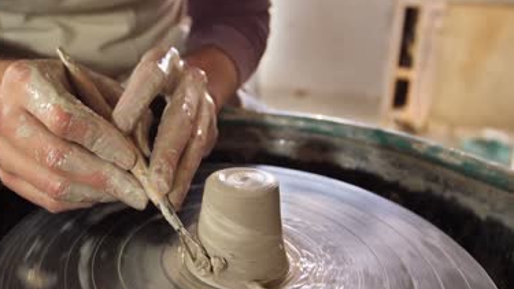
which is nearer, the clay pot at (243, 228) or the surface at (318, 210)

The clay pot at (243, 228).

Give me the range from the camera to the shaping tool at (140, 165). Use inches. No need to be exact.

Approximately 25 inches.

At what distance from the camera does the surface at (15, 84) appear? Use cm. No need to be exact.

Approximately 65 centimeters.

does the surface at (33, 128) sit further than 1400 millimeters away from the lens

No.

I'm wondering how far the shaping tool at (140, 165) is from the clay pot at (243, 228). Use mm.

Approximately 78 millimeters.

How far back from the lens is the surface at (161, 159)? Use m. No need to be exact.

Approximately 0.65 meters.

